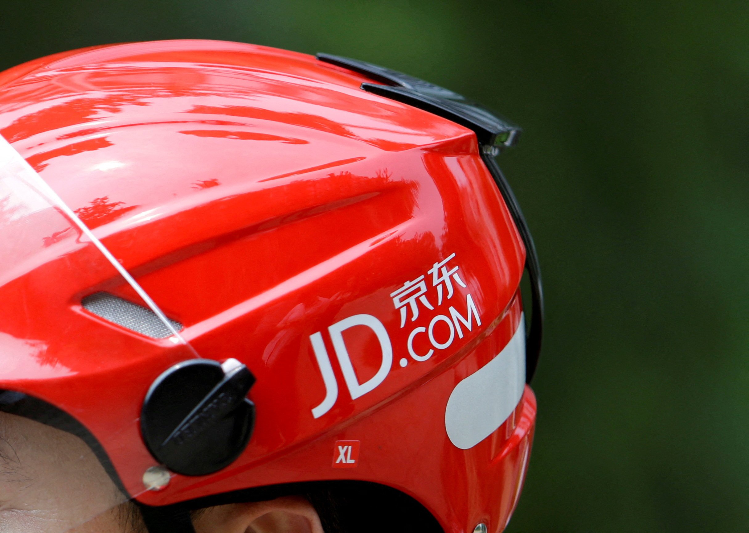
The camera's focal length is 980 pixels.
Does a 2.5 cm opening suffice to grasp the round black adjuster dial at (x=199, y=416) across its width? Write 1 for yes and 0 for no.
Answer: 0
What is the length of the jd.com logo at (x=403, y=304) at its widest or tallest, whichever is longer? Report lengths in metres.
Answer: It comes to about 0.082 m.
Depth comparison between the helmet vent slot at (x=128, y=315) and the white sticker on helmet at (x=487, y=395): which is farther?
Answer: The white sticker on helmet, by depth.
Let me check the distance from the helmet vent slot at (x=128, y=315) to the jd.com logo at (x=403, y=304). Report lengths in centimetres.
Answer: They're about 11.2 cm apart.
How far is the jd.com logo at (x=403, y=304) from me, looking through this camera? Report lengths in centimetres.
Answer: Roughly 40.7 cm from the viewpoint.
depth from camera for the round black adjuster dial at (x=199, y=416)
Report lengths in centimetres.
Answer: That's 36.5 cm.
